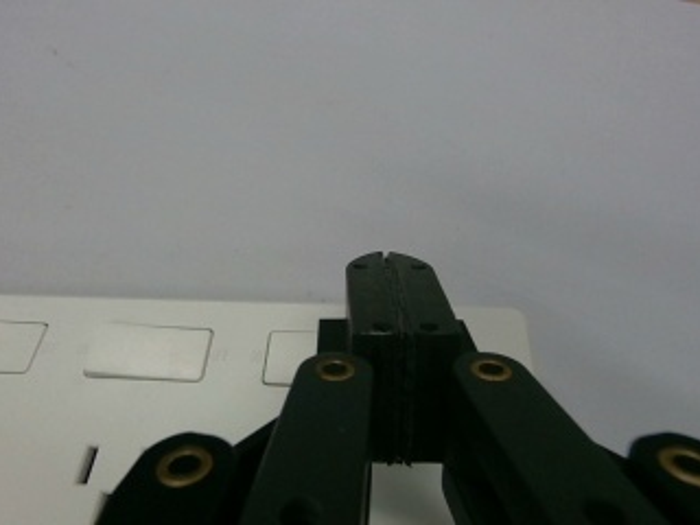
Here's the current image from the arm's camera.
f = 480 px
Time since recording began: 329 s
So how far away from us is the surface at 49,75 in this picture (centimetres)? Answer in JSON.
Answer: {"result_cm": 22.8}
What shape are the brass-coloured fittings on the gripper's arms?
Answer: They are round rings with a hole in the middle.
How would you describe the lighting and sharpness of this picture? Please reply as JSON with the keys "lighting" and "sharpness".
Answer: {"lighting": "dim", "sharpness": "slightly soft"}
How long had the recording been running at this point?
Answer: 329 seconds
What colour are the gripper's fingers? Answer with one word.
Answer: Black
